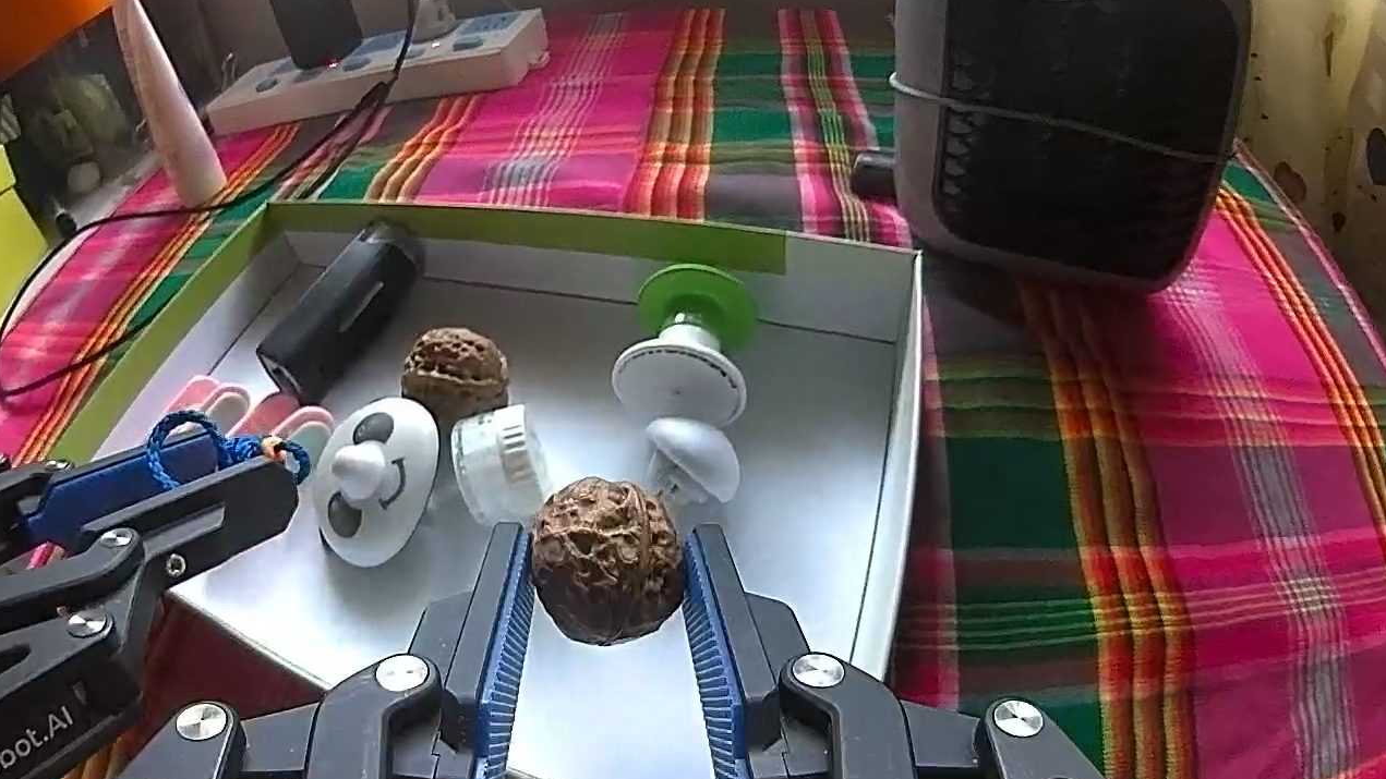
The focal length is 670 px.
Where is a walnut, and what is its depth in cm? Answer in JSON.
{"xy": [607, 576], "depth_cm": 10.5}
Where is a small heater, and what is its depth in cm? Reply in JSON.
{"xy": [1069, 21], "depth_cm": 12.8}
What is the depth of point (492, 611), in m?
0.091
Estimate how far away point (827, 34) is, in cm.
35.8
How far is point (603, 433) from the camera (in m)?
0.182
